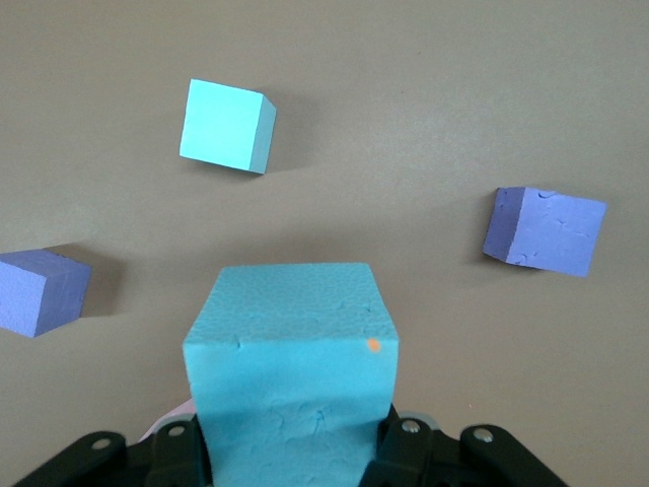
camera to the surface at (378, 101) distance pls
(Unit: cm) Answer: ~35.4 centimetres
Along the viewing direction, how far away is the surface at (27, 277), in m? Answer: ~0.340 metres
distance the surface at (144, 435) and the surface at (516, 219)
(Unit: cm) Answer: ~42.3 centimetres
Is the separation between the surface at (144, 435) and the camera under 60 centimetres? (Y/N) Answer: Y
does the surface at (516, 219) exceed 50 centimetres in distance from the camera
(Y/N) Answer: N
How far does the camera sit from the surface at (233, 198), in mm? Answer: ~377 millimetres
